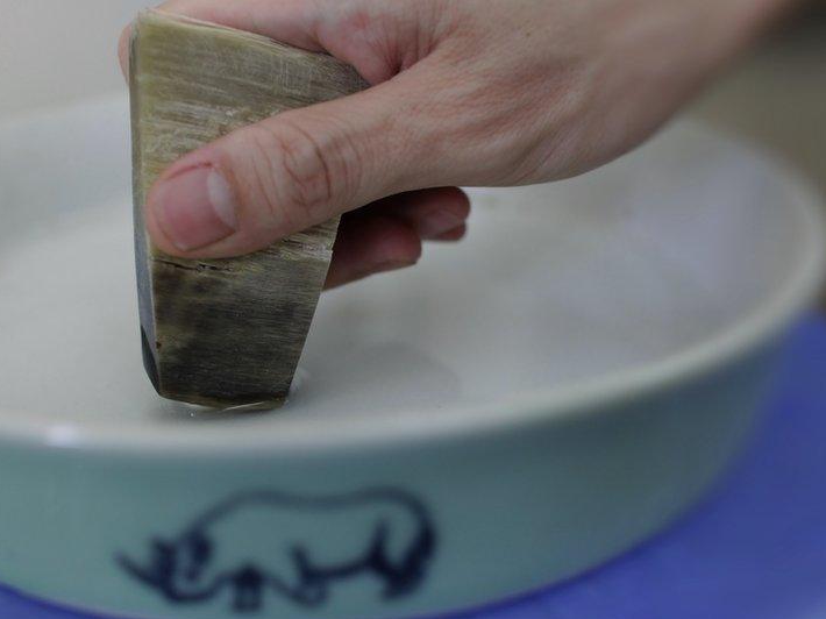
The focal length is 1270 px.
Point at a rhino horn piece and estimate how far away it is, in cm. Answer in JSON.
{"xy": [242, 293], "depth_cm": 26.7}
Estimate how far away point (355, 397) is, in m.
0.30
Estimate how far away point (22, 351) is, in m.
0.33
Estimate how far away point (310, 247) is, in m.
0.27
